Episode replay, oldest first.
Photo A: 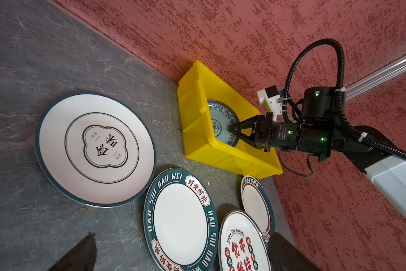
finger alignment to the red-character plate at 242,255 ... Right 139 mm / down 312 mm
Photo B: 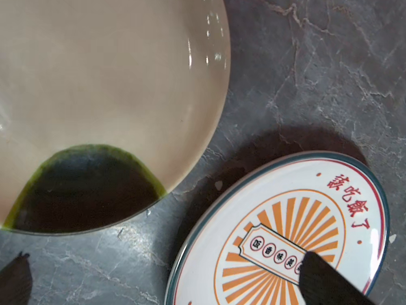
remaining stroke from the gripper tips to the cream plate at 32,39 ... 66 mm
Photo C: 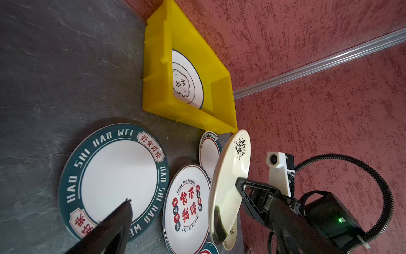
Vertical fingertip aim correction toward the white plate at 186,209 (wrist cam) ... Down
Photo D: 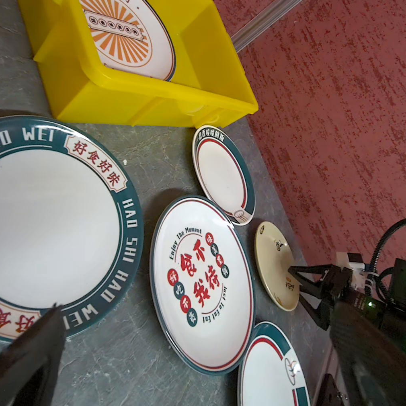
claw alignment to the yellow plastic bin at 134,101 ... Left 73 mm / up 9 mm
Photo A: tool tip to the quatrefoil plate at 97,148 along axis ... 184 mm
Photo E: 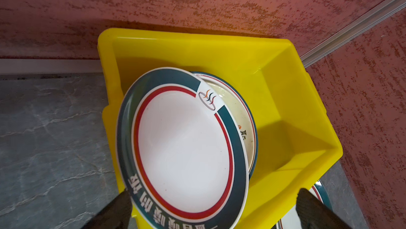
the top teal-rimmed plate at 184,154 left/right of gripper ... Left
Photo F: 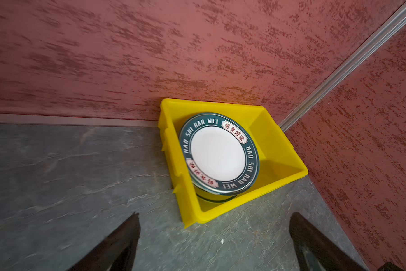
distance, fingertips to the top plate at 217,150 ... 268 mm
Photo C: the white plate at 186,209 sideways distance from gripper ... Left 38 mm
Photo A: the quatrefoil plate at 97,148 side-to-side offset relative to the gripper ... Left 136 mm
